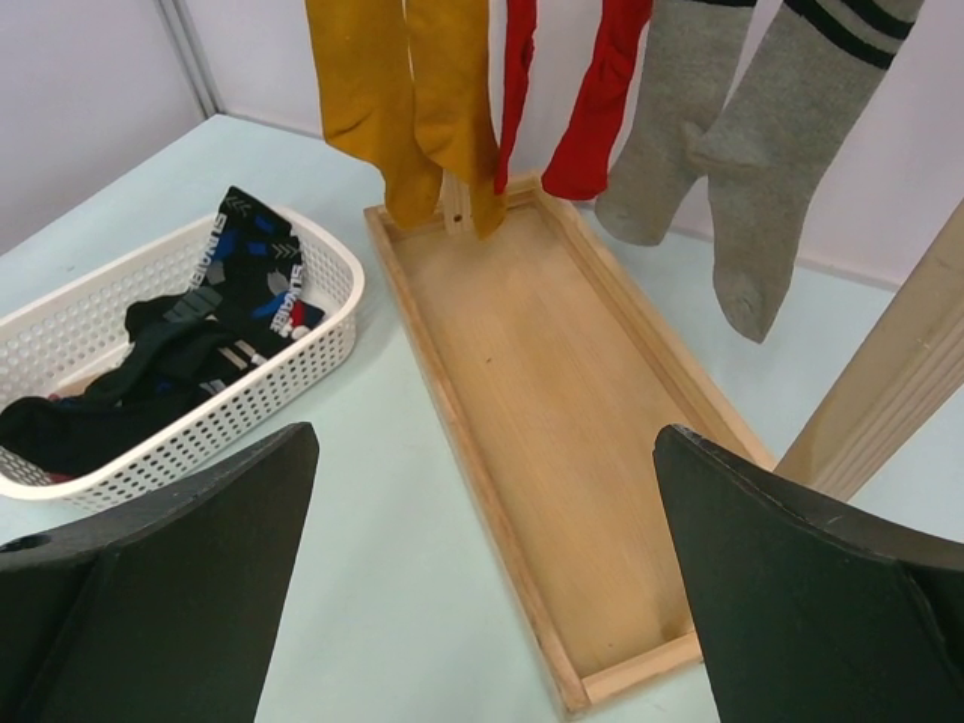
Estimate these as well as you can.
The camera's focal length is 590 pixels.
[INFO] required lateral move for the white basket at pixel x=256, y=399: left
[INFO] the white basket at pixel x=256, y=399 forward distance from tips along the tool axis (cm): 22.9
